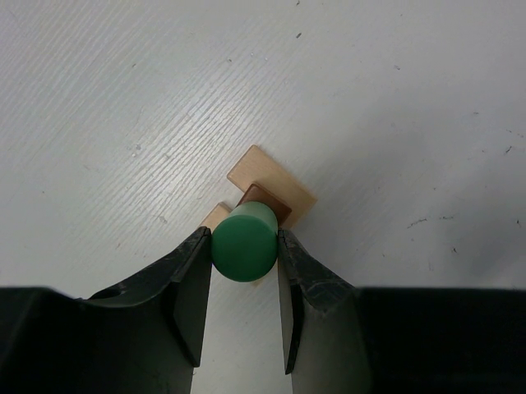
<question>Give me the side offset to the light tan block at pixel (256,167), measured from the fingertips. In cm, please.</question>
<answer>Right by 0.5 centimetres</answer>
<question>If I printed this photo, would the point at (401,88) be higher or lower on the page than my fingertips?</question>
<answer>Higher</answer>
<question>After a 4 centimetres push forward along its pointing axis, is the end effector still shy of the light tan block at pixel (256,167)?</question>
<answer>Yes</answer>
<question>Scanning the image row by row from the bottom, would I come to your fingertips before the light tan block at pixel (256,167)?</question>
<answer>Yes</answer>
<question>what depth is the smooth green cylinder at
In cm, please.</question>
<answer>Approximately 13.8 centimetres</answer>
